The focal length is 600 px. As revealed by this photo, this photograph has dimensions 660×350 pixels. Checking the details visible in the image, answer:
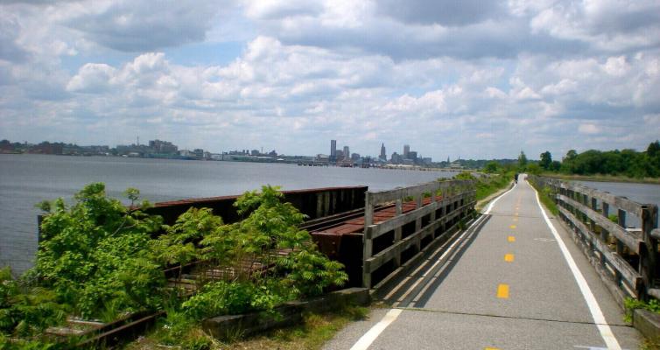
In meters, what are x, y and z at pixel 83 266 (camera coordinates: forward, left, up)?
(7.21, 2.94, -1.09)

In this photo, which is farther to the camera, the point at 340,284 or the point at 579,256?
the point at 579,256

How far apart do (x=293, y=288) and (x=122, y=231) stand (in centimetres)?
253

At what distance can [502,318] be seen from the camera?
7.79 metres

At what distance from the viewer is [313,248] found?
783 cm

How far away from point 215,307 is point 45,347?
177cm

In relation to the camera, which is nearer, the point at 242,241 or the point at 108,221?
the point at 242,241

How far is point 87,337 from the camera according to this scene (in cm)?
567

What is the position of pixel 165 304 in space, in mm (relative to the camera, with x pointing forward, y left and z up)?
(6777, 1850, -1447)

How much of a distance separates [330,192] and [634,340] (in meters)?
11.0

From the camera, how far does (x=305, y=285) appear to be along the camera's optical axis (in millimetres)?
7559

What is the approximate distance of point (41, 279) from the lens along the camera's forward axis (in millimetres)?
7723

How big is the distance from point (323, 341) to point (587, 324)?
3537 mm

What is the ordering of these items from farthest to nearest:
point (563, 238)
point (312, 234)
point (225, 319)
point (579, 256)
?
point (563, 238), point (579, 256), point (312, 234), point (225, 319)

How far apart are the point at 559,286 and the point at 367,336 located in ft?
15.5

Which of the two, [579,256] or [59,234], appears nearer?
[59,234]

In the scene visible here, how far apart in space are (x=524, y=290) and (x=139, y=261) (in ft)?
19.9

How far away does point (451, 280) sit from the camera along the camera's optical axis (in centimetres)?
1025

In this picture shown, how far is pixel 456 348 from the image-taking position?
6406 mm

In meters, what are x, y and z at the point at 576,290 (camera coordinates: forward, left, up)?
(9.80, -3.99, -1.87)

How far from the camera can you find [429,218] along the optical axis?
51.9 feet

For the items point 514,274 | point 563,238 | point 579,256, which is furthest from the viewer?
point 563,238

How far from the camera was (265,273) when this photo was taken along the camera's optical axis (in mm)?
7820
